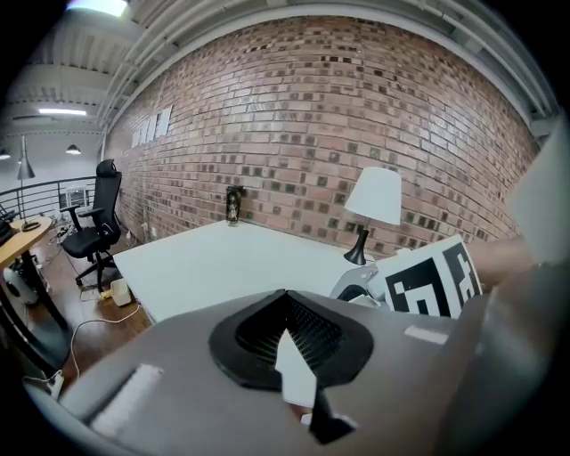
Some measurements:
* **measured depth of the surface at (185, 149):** 0.80 metres
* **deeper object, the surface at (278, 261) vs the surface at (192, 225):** the surface at (192, 225)
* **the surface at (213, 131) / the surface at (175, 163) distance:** 0.46 metres
